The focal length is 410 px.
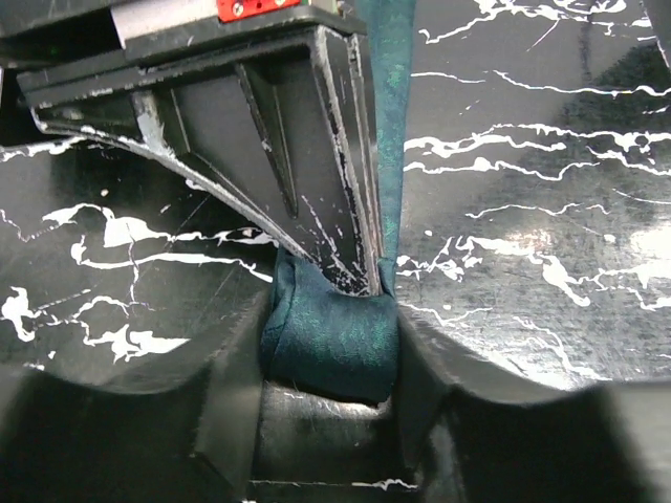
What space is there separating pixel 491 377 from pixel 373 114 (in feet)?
0.297

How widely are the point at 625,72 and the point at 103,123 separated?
0.774ft

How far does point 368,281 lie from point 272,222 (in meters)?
0.036

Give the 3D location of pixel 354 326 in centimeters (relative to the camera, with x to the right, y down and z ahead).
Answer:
(0.5, 2.1, 11.9)

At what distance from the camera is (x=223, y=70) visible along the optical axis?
108mm

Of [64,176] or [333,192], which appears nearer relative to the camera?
[333,192]

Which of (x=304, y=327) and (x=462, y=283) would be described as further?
(x=462, y=283)

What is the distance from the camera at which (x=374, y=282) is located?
0.432 ft

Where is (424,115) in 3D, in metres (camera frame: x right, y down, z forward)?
(0.041, -0.066, 0.193)

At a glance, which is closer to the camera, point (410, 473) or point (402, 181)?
point (410, 473)

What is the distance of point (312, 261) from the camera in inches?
5.28

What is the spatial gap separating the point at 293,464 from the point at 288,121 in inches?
4.28

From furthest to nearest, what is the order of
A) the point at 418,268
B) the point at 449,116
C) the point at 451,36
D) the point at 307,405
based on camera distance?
1. the point at 451,36
2. the point at 449,116
3. the point at 418,268
4. the point at 307,405

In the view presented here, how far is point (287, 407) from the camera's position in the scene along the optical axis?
141mm

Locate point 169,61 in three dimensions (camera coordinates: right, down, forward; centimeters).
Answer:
(-4.3, -5.0, 10.4)

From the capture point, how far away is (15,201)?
17.5 centimetres

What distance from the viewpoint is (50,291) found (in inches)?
6.24

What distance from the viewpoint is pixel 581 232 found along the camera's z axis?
0.167 metres

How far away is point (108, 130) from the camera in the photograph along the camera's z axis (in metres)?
0.124

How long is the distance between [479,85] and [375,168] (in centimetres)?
10.7

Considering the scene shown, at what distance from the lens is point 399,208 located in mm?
166

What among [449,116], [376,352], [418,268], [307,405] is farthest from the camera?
[449,116]

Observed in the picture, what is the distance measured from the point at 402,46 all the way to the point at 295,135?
10.1 centimetres
